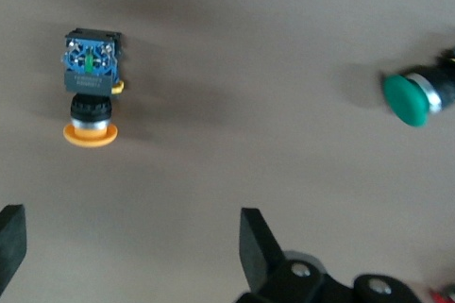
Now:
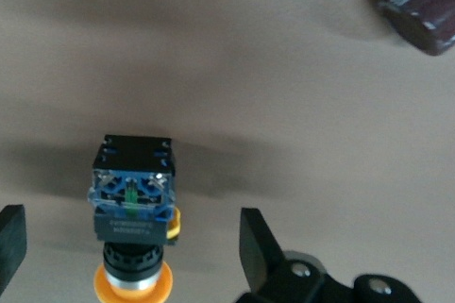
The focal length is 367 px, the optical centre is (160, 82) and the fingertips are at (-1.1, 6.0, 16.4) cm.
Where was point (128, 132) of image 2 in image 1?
[92, 26]
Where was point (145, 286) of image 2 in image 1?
[98, 127]
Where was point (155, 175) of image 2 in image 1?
[105, 44]
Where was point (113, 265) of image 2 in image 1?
[76, 112]
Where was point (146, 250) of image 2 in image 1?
[98, 102]
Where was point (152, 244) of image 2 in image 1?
[102, 95]
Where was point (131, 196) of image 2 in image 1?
[89, 60]
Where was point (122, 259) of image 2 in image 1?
[82, 106]
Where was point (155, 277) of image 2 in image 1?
[104, 124]
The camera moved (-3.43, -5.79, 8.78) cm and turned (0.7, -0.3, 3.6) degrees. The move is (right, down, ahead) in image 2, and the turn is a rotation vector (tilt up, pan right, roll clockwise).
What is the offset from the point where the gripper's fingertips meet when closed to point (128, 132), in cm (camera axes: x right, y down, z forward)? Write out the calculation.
Match in image 1: (92, 26)
Lens distortion: small
With the camera's turn undone = (92, 26) rotated by (-0.7, 0.3, -3.6) degrees = (91, 35)
Shift in y = 35 - 132 = -97 px
Pixels from centre = 35 - 82 = -47 px
Depth = (focal length · move down - pixels from centre · move ahead) / shift = (367 · (-5.79) - (-47) · 8.78) / (-97) = (-2124.93 - (-412.66)) / (-97) = -1712.27 / (-97) = 17.7 cm
Right of the camera = (x - centre x) · depth / focal length = (128 - 160) · 17.7 / 367 = -1.5 cm
Down from the camera = (y - centre y) · depth / focal length = (132 - 82) · 17.7 / 367 = 2.4 cm
From the fingertips = (right, down, depth) - fingertips = (-1.5, 2.4, 17.7) - (-1.1, 6.0, 16.4) = (-0.4, -3.6, 1.3) cm
If I closed now, would that point be between the fingertips? no
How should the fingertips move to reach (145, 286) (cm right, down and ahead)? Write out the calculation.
Match in image 1: (98, 127)
Lens distortion: small
With the camera's turn undone = (98, 127) rotated by (-0.7, 0.3, -3.6) degrees = (103, 135)
Shift in y = 135 - 286 = -151 px
Pixels from centre = 135 - 82 = 53 px
Depth = (focal length · move down - pixels from centre · move ahead) / shift = (367 · (-5.79) - 53 · 8.78) / (-151) = (-2124.93 - 465.34) / (-151) = -2590.27 / (-151) = 17.2 cm
Right of the camera = (x - centre x) · depth / focal length = (145 - 160) · 17.2 / 367 = -0.7 cm
Down from the camera = (y - centre y) · depth / focal length = (286 - 82) · 17.2 / 367 = 9.6 cm
From the fingertips = (right, down, depth) - fingertips = (-0.7, 9.6, 17.2) - (-1.1, 6.0, 16.4) = (0.4, 3.6, 0.8) cm
If I closed now, would that point be between the fingertips? no
